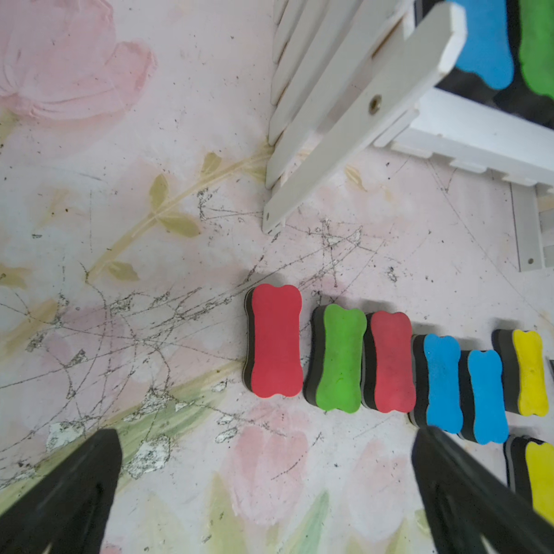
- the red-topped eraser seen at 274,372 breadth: 4 centimetres
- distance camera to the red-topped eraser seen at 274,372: 21 centimetres
